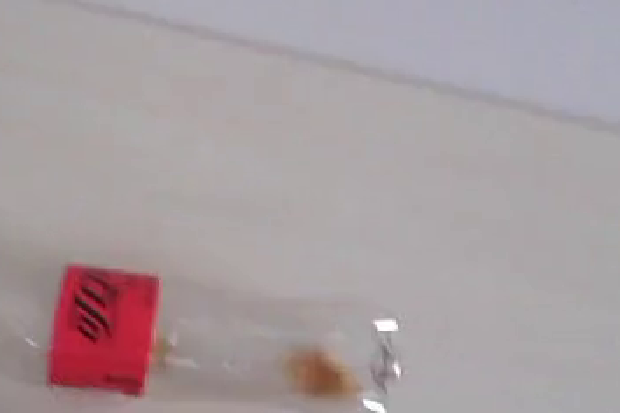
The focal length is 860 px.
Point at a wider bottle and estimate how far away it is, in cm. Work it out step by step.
Location: (95, 326)
Edges: (131, 395), (147, 275)
Size in the image = √((147 − 131)² + (395 − 275)²) = 121 px
Physical size ≈ 5.6 cm
Depth = focal length × physical size / size in the image = 860 × 5.6 / 121 = 39.8 cm
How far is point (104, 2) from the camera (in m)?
0.505
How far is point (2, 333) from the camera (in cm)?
44.2
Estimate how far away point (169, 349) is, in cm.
44.9
